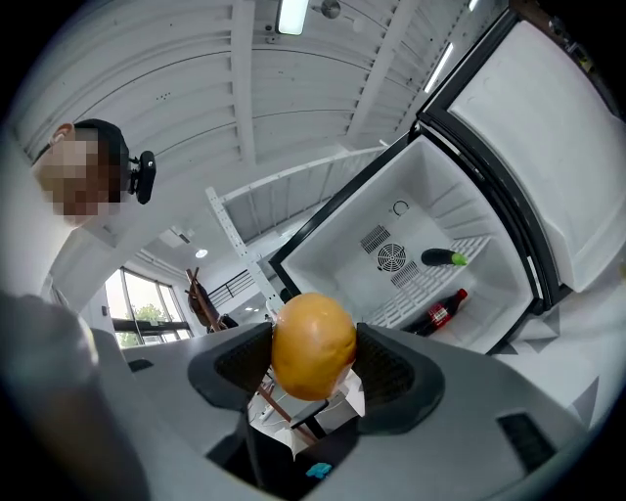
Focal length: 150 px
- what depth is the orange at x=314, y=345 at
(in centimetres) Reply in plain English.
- The z-distance from the camera to the orange at x=314, y=345 is 7.6 centimetres.
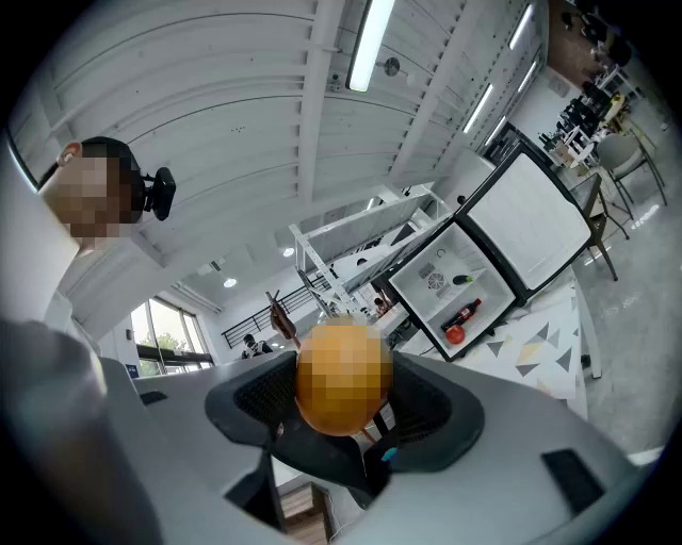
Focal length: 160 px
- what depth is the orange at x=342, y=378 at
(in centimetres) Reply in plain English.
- The z-distance from the camera to the orange at x=342, y=378 is 9.3 centimetres.
